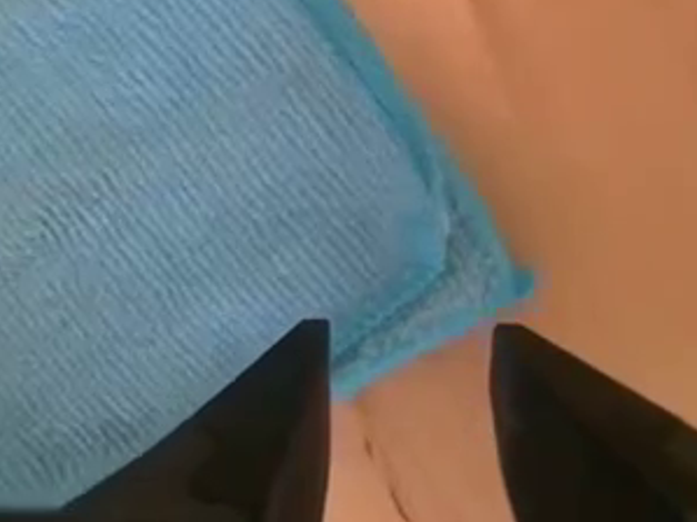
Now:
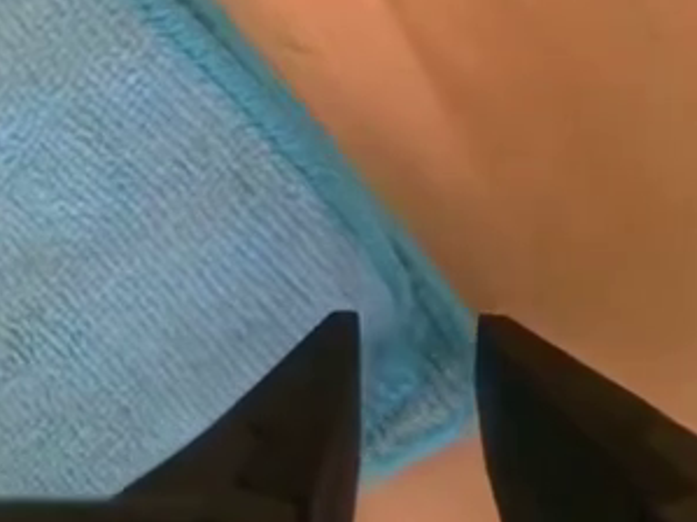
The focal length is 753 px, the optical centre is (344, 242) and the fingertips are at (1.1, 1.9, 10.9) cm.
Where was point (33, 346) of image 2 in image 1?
[68, 225]
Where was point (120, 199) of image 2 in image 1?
[178, 85]
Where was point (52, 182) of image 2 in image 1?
[111, 64]
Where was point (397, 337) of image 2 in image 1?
[427, 225]
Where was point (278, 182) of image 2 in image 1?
[335, 81]
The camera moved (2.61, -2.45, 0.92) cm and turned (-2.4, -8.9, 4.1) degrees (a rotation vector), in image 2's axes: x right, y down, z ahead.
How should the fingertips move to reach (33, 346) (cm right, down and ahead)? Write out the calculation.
In image 1: (68, 225)
Lens distortion: small
Corrected for the turn = (68, 225) rotated by (2.4, 8.9, -4.1) degrees = (193, 210)
Shift in x = 193 - 33 = 160 px
Pixels from centre = 193 - 344 = -151 px
Depth = (focal length × move right - pixels from centre × move ahead) / shift = (753 × 2.61 - (-151) × 0.92) / 160 = (1965.33 - (-138.92)) / 160 = 2104.25 / 160 = 13.2 cm
Right of the camera = (x - centre x) × depth / focal length = (33 - 344) × 13.2 / 753 = -5.5 cm
Down from the camera = (y - centre y) × depth / focal length = (346 - 242) × 13.2 / 753 = 1.8 cm
Offset = (right, down, depth) - fingertips = (-5.5, 1.8, 13.2) - (1.1, 1.9, 10.9) = (-6.6, -0.1, 2.3) cm
If I closed now, would that point be between the fingertips? no
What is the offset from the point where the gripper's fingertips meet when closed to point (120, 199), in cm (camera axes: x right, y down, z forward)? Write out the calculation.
In image 1: (178, 85)
Lens distortion: small
Corrected for the turn = (178, 85) rotated by (2.4, 8.9, -4.1) degrees = (285, 64)
Shift in x = 285 - 120 = 165 px
Pixels from centre = 285 - 344 = -59 px
Depth = (focal length × move right - pixels from centre × move ahead) / shift = (753 × 2.61 - (-59) × 0.92) / 165 = (1965.33 - (-54.28)) / 165 = 2019.61 / 165 = 12.2 cm
Right of the camera = (x - centre x) × depth / focal length = (120 - 344) × 12.2 / 753 = -3.6 cm
Down from the camera = (y - centre y) × depth / focal length = (199 - 242) × 12.2 / 753 = -0.7 cm
Offset = (right, down, depth) - fingertips = (-3.6, -0.7, 12.2) - (1.1, 1.9, 10.9) = (-4.7, -2.6, 1.3) cm
If I closed now, would that point be between the fingertips? no
